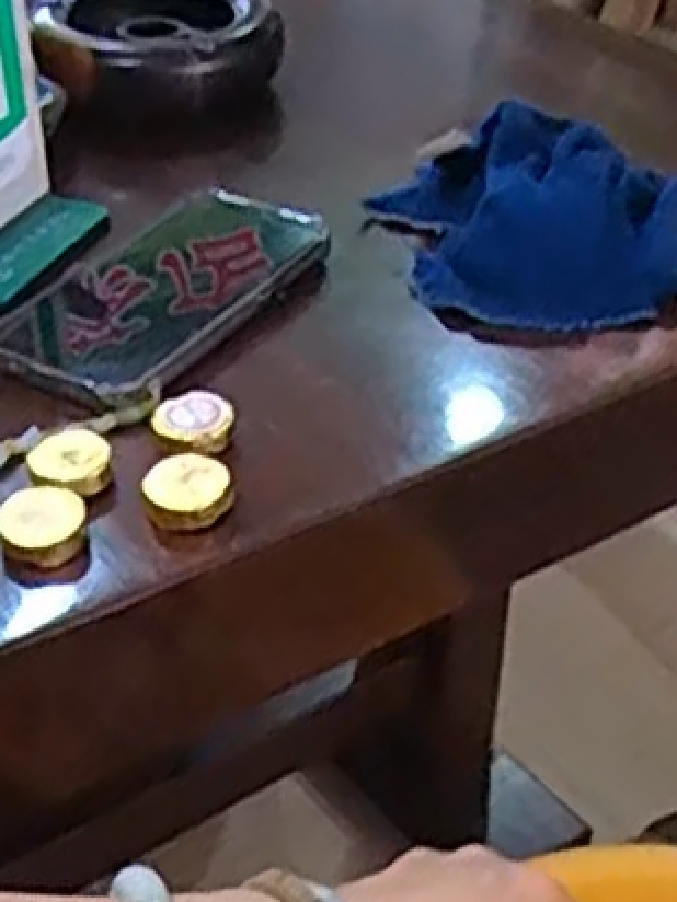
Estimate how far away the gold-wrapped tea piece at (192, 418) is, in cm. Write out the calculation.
Edge pixels: (148, 420), (235, 420)
Actual size ≈ 3.3 cm
Size in pixels = 235 - 148 = 87 px
Focal length ≈ 1370 px
Depth = focal length * actual size / size in pixels = 1370 * 3.3 / 87 = 52.0 cm
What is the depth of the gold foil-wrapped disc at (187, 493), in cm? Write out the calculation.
Edge pixels: (140, 491), (235, 491)
Actual size ≈ 3.4 cm
Size in pixels = 235 - 140 = 95 px
Depth = focal length * actual size / size in pixels = 1370 * 3.4 / 95 = 49.0 cm
